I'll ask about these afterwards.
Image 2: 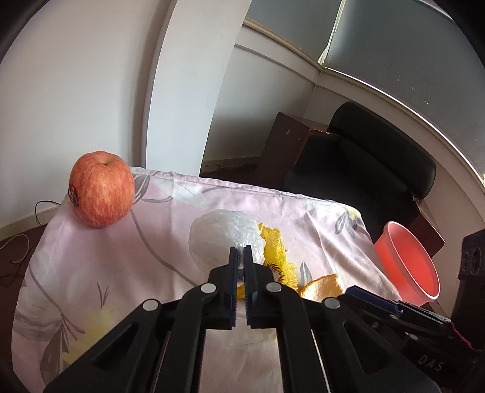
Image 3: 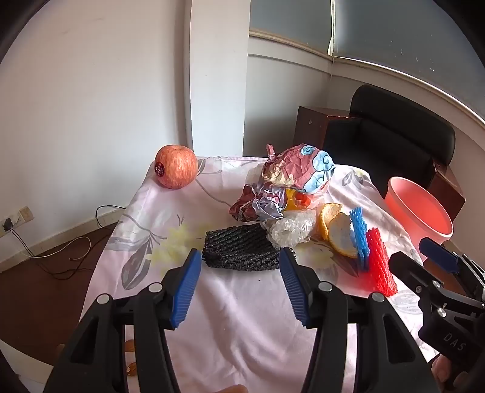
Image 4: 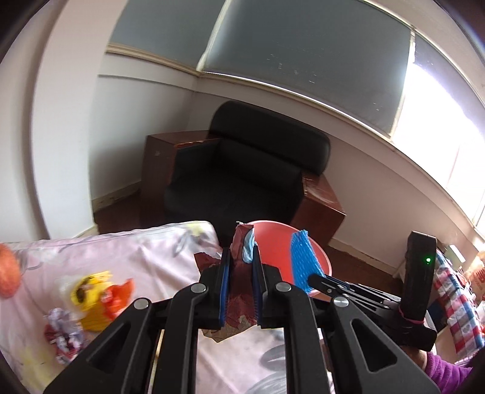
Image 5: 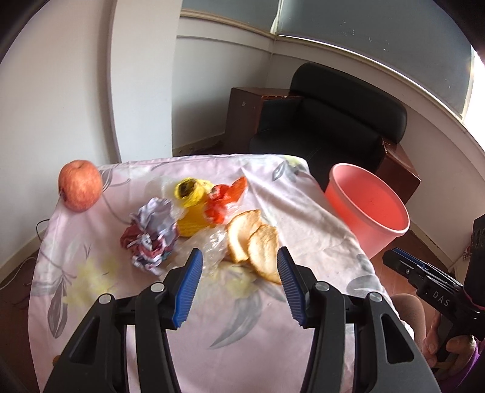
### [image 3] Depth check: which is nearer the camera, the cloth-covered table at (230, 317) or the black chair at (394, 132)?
the cloth-covered table

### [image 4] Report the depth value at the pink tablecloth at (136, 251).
29.0 cm

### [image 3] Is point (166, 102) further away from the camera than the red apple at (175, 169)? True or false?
true

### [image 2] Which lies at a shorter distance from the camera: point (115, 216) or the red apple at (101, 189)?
the red apple at (101, 189)

